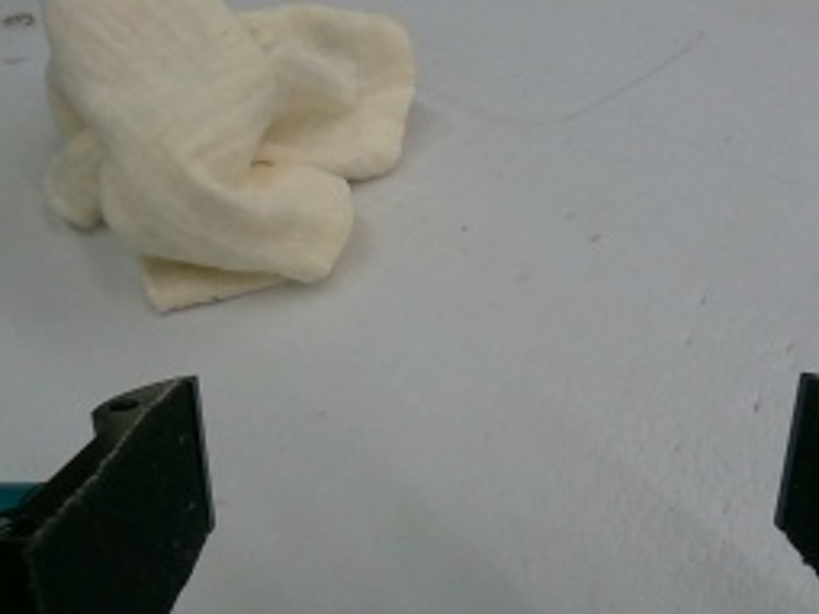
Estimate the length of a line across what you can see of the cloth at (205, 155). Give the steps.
Physical size ≈ 12.6 cm
Opposite edges: (56, 155), (399, 155)
Size in the image = 399 - 56 = 343 px
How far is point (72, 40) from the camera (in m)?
0.198
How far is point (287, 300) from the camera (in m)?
0.221
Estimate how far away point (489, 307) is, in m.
0.215
